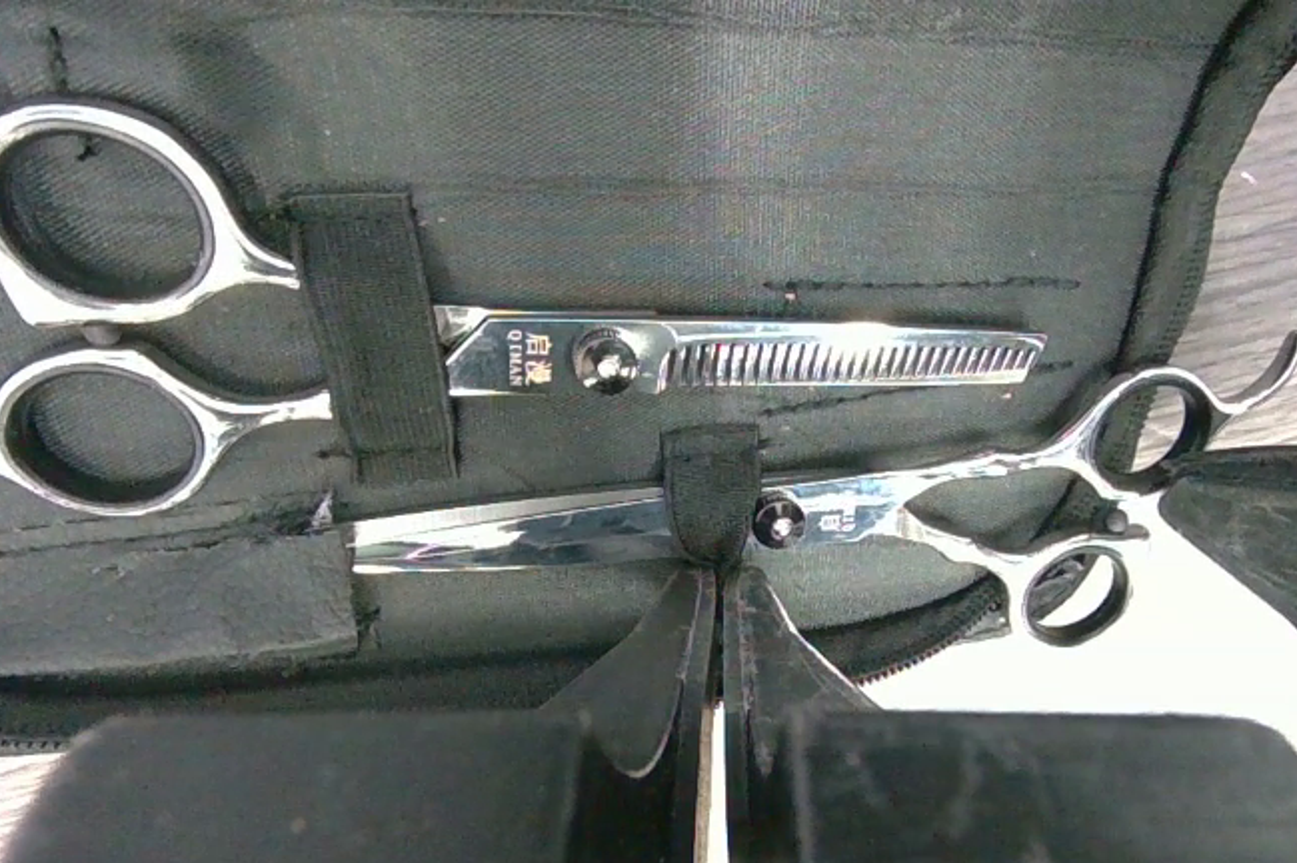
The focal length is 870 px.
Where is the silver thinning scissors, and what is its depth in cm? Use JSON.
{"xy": [520, 350], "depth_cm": 12.4}
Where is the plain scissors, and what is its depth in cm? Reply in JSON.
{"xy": [590, 528], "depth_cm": 13.8}
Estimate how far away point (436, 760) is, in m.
0.033
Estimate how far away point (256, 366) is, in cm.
12.0
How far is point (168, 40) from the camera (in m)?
0.103
